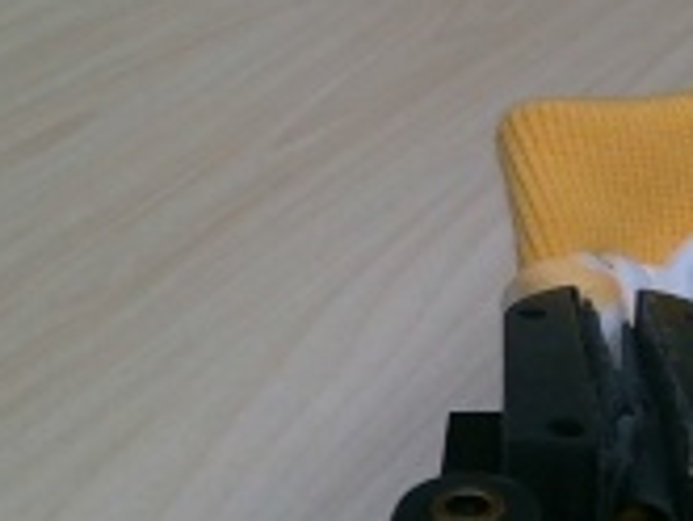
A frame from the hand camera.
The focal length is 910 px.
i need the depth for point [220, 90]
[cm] 33.1 cm
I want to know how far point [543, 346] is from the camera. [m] 0.088 m
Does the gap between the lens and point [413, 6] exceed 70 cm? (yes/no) no
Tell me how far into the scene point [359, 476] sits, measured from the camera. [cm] 23.3 cm
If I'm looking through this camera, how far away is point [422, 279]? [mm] 270 mm
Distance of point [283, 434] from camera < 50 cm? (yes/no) yes
